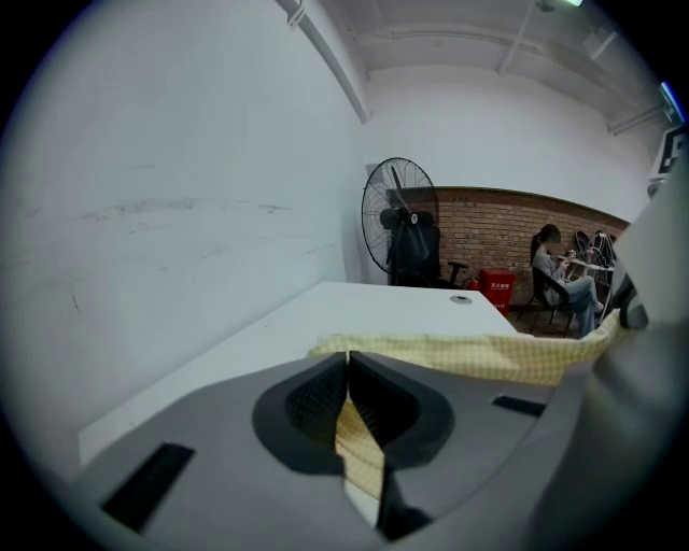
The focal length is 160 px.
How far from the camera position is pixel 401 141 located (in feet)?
4.264

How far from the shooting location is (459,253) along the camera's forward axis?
5.126 ft

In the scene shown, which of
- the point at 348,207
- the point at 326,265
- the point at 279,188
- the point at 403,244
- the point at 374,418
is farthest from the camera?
the point at 403,244

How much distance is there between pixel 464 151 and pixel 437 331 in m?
1.842

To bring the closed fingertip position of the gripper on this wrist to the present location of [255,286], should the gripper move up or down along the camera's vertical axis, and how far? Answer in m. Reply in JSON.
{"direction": "up", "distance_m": 0.026}

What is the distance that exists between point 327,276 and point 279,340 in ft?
1.537

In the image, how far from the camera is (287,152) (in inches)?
17.50

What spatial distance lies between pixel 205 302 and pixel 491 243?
7.309 ft

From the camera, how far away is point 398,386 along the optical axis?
6.4cm

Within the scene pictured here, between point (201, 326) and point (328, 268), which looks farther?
point (328, 268)

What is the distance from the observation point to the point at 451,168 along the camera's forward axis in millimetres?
1227

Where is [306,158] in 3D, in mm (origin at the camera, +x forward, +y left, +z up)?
(542, 152, 458)

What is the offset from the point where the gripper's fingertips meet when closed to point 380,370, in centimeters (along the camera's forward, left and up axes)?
(-3.1, -1.1, 0.2)

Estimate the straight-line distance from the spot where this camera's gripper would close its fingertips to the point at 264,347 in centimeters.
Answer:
25.8

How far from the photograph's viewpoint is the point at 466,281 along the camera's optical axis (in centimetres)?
158.4

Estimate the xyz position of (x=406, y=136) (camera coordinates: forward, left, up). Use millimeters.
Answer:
(1268, -613, 1407)

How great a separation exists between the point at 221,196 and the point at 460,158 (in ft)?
6.245

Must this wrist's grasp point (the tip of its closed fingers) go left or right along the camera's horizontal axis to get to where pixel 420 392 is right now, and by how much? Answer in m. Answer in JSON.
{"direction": "right", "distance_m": 0.024}

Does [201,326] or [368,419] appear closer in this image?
[368,419]

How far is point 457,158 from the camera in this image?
1.178 m

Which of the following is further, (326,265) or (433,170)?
(433,170)

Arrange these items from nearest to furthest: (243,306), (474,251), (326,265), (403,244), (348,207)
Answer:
(243,306) → (326,265) → (348,207) → (403,244) → (474,251)

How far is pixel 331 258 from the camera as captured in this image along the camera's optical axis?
78.0 centimetres

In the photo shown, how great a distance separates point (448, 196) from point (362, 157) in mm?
1000

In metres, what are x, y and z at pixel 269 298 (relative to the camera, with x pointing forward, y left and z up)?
(0.425, 0.211, -0.064)

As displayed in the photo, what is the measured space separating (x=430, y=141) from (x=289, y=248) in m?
1.752

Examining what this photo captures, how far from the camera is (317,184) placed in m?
0.628
